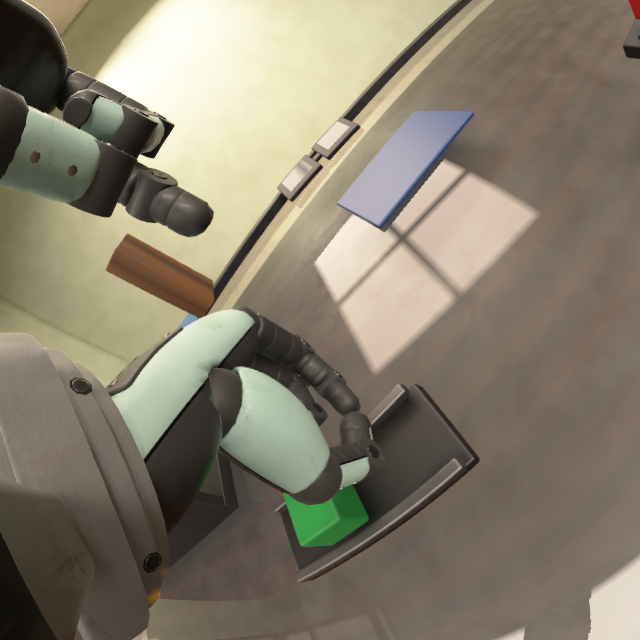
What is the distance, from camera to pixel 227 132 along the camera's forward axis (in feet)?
9.565

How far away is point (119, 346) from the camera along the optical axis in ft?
12.135

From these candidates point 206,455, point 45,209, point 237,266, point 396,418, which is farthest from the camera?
point 45,209

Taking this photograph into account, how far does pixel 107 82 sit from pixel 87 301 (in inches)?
99.15

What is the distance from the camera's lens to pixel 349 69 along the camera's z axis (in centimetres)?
289.6

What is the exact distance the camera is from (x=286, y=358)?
142mm

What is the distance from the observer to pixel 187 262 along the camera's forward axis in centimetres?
350.3

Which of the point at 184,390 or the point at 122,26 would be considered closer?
the point at 184,390

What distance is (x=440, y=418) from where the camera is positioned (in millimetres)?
158

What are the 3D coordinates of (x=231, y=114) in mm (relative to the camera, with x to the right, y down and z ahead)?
(-914, -2123, 2825)

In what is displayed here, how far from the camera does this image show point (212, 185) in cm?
316.2

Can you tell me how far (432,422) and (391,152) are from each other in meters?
0.343

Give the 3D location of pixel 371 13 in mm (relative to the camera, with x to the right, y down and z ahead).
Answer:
(593, -3529, 2545)

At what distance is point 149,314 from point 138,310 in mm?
150

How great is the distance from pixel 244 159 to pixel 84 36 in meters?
2.388

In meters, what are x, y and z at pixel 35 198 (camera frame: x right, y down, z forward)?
(-3.120, -1.332, 2.435)

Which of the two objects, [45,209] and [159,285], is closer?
[159,285]

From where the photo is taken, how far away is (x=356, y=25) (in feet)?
8.542

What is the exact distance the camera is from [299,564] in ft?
0.573

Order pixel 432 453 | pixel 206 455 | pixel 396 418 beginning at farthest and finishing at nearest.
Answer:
1. pixel 396 418
2. pixel 432 453
3. pixel 206 455

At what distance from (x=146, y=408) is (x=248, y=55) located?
374.8 cm

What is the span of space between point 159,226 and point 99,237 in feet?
2.390
